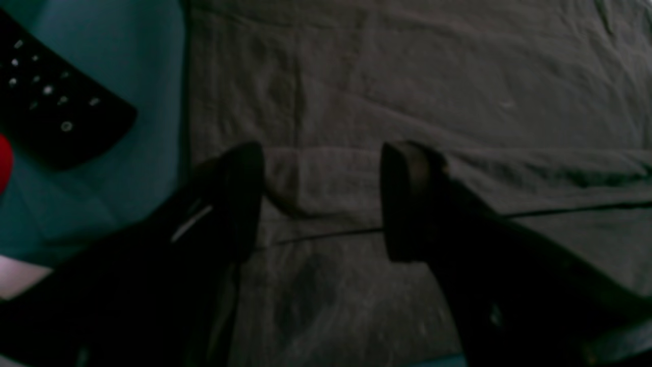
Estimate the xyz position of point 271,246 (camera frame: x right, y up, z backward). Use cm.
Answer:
(-3.3, -3.3, -15.3)

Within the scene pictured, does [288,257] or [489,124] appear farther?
[489,124]

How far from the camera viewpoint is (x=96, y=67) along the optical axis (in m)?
0.17

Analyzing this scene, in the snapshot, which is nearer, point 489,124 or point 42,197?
point 42,197

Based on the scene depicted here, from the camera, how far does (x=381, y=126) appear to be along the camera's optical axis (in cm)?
18.8

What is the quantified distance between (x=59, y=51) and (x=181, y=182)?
0.11 meters

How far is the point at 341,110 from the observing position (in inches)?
7.32

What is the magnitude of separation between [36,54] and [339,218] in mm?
192

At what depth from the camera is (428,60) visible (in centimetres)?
20.9

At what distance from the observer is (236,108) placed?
0.574 feet

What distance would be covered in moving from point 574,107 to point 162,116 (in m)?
0.30

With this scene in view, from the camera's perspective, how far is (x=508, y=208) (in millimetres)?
187

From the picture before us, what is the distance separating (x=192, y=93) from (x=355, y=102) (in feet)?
0.34

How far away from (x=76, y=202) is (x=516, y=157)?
0.908 ft

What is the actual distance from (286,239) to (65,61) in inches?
6.30

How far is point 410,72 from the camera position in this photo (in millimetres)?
203

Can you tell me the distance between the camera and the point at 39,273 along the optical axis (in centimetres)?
11.8

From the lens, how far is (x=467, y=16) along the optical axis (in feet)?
0.74

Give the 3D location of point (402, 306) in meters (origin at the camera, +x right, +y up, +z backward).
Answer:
(0.041, -0.069, -0.158)

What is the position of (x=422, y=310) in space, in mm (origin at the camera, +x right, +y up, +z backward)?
(52, -72, -160)

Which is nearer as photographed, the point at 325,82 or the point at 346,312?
the point at 346,312
